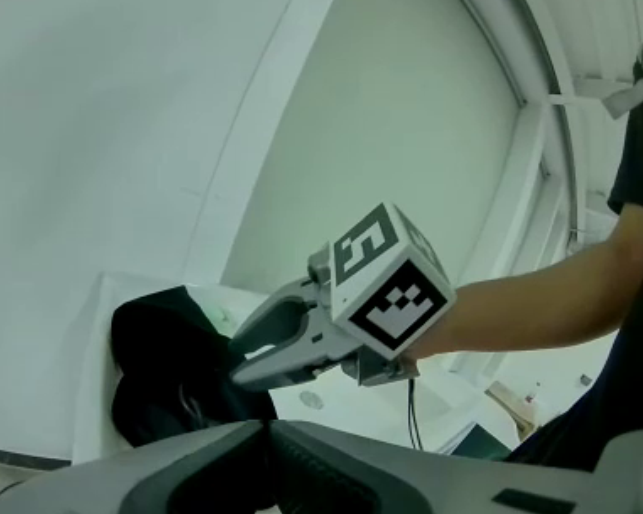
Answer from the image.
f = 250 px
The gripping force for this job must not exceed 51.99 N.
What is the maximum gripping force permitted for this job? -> 51.99 N
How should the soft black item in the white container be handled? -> Grip a fold of the material firmly and lift it slowly so that it does not snag on the container.
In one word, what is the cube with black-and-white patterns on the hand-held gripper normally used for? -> Tracking
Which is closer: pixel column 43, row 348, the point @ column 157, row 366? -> point @ column 157, row 366
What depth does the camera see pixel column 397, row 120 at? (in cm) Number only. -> 96.1
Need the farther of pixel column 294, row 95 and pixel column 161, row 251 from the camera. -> pixel column 294, row 95
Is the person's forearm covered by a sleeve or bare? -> Bare
